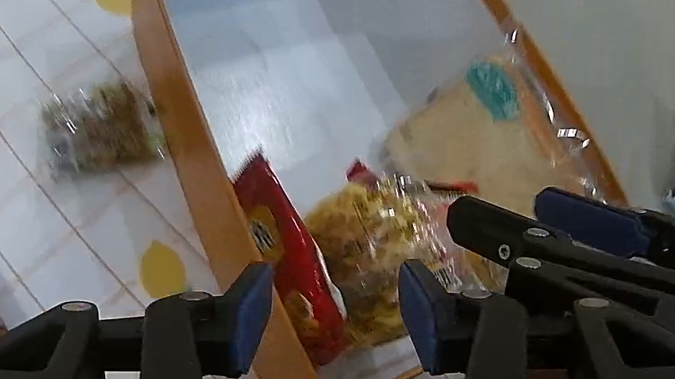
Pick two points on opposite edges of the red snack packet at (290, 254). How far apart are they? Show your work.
Physical span: about 10.3 cm
Endpoints: (247, 161), (337, 356)
Span in the image = sqrt((337 - 247)^2 + (356 - 161)^2) = 215 px
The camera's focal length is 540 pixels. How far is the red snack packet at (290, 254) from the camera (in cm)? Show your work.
Distance = focal length * physical span / span in the image = 540 * 10.3 / 215 = 25.9 cm
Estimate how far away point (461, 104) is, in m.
0.323
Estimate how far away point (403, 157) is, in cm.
35.3
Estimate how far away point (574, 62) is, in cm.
47.5
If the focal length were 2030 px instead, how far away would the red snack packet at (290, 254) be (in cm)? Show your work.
Distance = focal length * physical span / span in the image = 2030 * 10.3 / 215 = 97.3 cm
